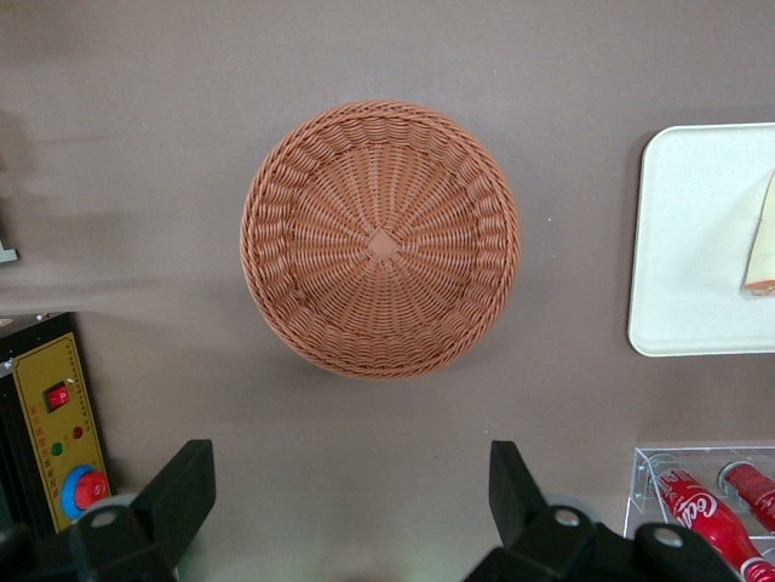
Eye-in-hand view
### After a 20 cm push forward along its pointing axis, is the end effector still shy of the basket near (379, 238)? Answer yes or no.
Yes.

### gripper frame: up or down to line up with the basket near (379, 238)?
Up.

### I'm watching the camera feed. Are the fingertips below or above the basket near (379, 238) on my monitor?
Below.

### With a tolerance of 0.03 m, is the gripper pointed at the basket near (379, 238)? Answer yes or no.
No.

